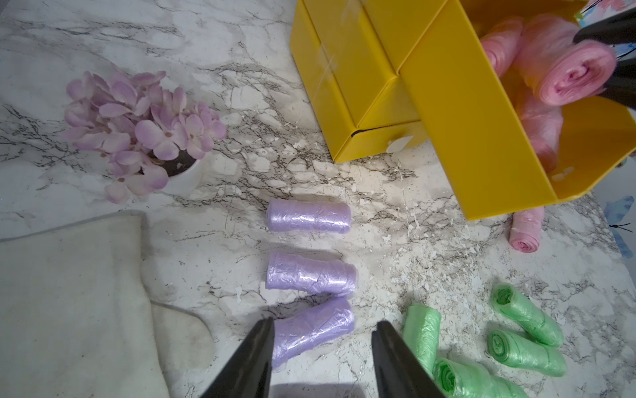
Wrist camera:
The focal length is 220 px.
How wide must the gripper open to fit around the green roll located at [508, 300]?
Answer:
~3.3cm.
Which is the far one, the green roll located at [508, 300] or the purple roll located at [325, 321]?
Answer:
The green roll.
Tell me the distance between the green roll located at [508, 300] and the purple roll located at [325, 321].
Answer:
~28.1cm.
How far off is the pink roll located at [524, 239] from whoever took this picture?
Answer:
~36.5cm.
